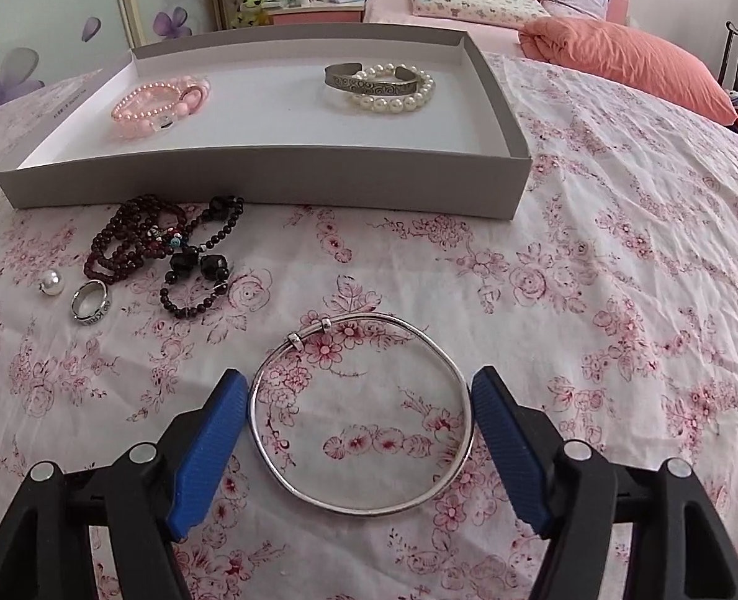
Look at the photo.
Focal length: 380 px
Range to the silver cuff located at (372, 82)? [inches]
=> about 8.4 inches
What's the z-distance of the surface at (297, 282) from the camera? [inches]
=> about 5.8 inches
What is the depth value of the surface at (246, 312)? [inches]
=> about 5.5 inches
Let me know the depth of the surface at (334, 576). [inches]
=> about 3.5 inches
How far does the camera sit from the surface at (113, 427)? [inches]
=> about 4.3 inches
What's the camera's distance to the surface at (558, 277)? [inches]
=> about 5.9 inches
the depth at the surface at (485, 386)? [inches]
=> about 4.2 inches
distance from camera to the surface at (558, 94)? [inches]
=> about 10.1 inches
